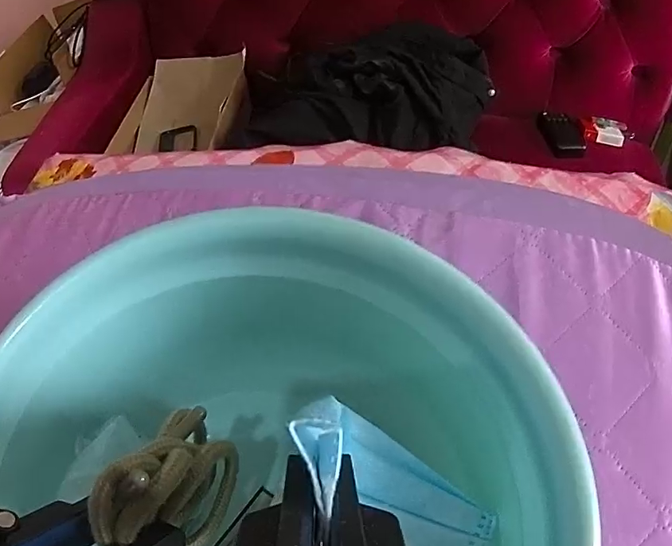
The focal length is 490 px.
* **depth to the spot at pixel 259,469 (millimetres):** 235
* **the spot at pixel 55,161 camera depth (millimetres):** 477
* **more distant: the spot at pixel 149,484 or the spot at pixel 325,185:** spot at pixel 325,185
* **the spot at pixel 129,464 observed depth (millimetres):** 126
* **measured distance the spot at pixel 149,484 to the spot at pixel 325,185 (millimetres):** 262
